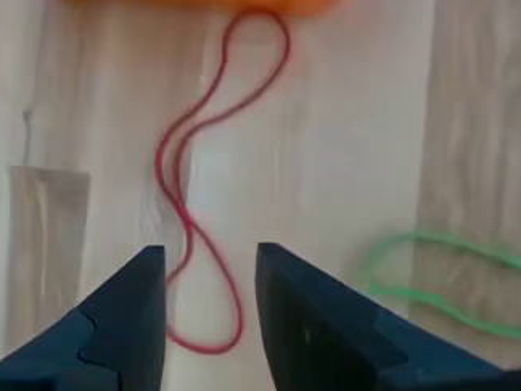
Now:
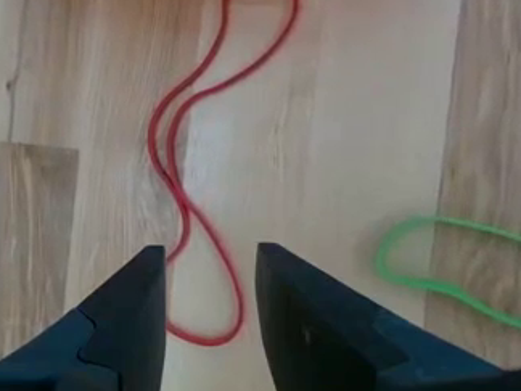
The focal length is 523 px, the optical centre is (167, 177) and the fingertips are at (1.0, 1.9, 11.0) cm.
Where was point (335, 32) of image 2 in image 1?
[322, 69]
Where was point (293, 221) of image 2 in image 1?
[287, 238]
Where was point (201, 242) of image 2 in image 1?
[204, 258]
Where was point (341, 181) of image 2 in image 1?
[331, 201]
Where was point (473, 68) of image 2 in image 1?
[444, 103]
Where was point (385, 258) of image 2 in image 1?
[372, 271]
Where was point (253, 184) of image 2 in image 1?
[251, 204]
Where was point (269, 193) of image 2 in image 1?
[265, 213]
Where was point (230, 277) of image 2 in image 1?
[230, 289]
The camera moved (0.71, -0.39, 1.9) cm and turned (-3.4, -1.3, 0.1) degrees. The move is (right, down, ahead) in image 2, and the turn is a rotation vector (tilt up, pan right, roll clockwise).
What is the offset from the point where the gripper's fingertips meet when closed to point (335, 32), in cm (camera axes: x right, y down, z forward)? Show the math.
In image 1: (322, 69)
Lens distortion: small
Without the rotation = (322, 69) rotated by (3.4, 1.3, -0.1) degrees = (337, 35)
Shift in y = 35 - 32 = 3 px, too small to triangulate
Estimated depth: about 18.3 cm
Right of the camera = (x - centre x) * depth / focal length = (335 - 167) * 18.3 / 523 = 5.9 cm
Down from the camera = (y - centre y) * depth / focal length = (32 - 177) * 18.3 / 523 = -5.1 cm
Offset = (right, down, depth) - fingertips = (5.9, -5.1, 18.3) - (1.0, 1.9, 11.0) = (4.9, -7.0, 7.3) cm
Is that point where the fingertips would close? no
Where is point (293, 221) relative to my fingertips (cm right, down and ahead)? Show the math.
In image 1: (287, 238)
Lens distortion: small
Without the rotation = (287, 238) rotated by (3.4, 1.3, -0.1) degrees = (299, 207)
Shift in y = 207 - 221 = -14 px
Pixels from centre = 207 - 177 = 30 px
Depth = (focal length * move down - pixels from centre * move ahead) / shift = (523 * (-0.39) - 30 * 1.9) / (-14) = (-203.97 - 57) / (-14) = -260.97 / (-14) = 18.6 cm
Right of the camera = (x - centre x) * depth / focal length = (293 - 167) * 18.6 / 523 = 4.5 cm
Down from the camera = (y - centre y) * depth / focal length = (221 - 177) * 18.6 / 523 = 1.6 cm
Offset = (right, down, depth) - fingertips = (4.5, 1.6, 18.6) - (1.0, 1.9, 11.0) = (3.5, -0.3, 7.6) cm
Is that point where the fingertips would close? no
